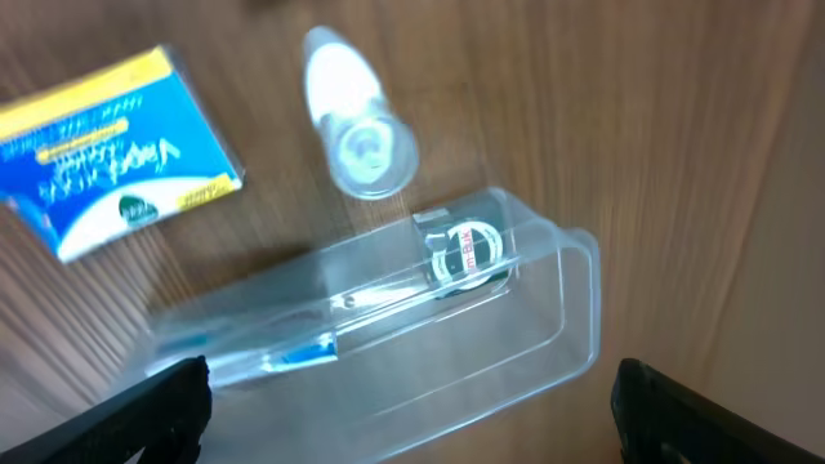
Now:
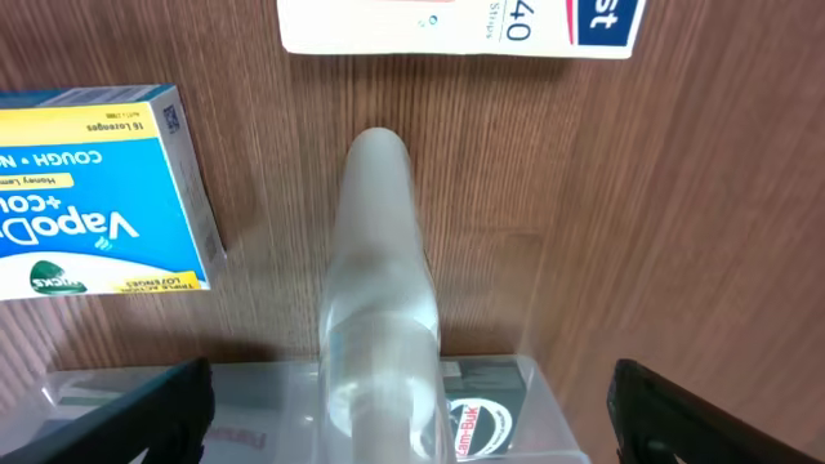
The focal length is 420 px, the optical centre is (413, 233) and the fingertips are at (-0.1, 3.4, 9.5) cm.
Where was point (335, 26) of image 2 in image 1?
out of view
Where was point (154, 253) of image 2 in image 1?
[195, 165]
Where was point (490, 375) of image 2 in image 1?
[471, 206]
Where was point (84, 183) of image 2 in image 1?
[135, 124]
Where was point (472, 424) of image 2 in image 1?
[470, 247]
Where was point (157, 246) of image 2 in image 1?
[196, 159]
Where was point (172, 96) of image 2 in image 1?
[171, 48]
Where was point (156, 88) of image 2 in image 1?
[159, 45]
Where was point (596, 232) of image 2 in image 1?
[502, 66]
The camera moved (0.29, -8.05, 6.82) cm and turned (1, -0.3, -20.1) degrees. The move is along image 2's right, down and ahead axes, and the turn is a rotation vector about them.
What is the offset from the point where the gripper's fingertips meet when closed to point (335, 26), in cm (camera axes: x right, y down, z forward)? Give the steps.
Match in image 1: out of view, so can't triangulate
Estimated depth: about 12.0 cm
Right of the camera = (x - centre x) * depth / focal length = (335 - 413) * 12.0 / 420 = -2.2 cm
Down from the camera = (y - centre y) * depth / focal length = (26 - 233) * 12.0 / 420 = -5.9 cm
From the fingertips = (right, down, depth) - fingertips = (-2.2, -5.9, 12.0) - (-0.1, 3.4, 9.5) = (-2.1, -9.3, 2.5) cm
Between the fingers? no
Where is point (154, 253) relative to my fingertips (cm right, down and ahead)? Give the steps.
Match in image 1: (195, 165)
Lens distortion: small
With the camera's turn undone = (195, 165) rotated by (-1, 0.3, 20.1) degrees = (234, 103)
Shift in y = 103 - 253 = -150 px
Pixels from centre = 103 - 233 = -130 px
Depth = (focal length * move down - pixels from centre * move ahead) / shift = (420 * (-8.05) - (-130) * 6.82) / (-150) = (-3381 - (-886.6)) / (-150) = -2494.4 / (-150) = 16.6 cm
Right of the camera: about -10.4 cm
Down from the camera: about 0.8 cm
From the fingertips = (right, down, depth) - fingertips = (-10.4, 0.8, 16.6) - (-0.1, 3.4, 9.5) = (-10.3, -2.6, 7.1) cm
Between the fingers? no
